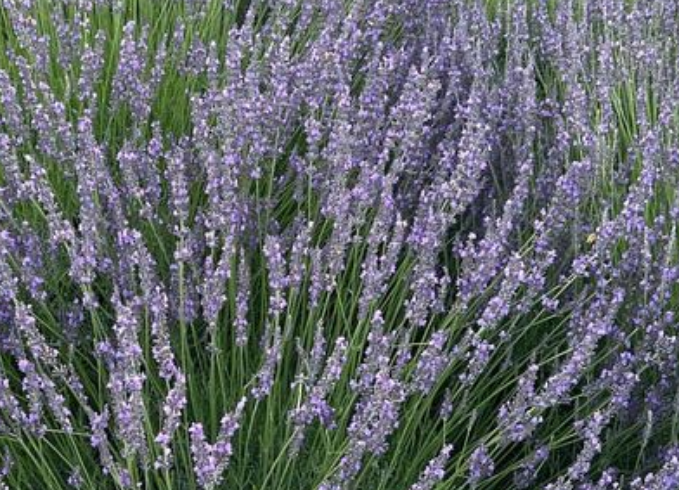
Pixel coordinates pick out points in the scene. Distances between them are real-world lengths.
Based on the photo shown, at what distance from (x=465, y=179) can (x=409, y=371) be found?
1.00 ft

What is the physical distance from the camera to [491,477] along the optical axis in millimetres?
1721

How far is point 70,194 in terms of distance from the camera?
1.89 metres

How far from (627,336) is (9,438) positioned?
985 mm

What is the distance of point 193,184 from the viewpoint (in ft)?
6.06

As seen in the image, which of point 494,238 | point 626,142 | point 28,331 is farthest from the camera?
point 626,142

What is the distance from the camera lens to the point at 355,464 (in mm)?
1399

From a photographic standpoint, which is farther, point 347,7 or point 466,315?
point 347,7

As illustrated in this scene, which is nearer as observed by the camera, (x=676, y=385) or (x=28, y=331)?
(x=28, y=331)

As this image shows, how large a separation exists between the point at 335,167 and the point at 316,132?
8cm

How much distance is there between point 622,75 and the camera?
2106 millimetres

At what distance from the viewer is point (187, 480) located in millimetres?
1572

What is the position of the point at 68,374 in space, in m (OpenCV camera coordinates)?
(-0.39, 0.19, 1.54)

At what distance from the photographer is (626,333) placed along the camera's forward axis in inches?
72.6

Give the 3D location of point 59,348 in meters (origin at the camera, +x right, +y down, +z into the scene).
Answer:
(-0.46, 0.17, 1.75)

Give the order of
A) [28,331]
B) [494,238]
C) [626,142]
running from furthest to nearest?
1. [626,142]
2. [494,238]
3. [28,331]

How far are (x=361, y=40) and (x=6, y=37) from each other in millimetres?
787

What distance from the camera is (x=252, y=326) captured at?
1.77 metres

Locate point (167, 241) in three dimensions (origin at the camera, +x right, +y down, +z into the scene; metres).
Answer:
(-0.29, -0.01, 1.82)

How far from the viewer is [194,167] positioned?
1811mm

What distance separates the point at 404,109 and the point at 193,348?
0.53 meters

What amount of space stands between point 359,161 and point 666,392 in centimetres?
60

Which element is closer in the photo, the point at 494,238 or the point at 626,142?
the point at 494,238
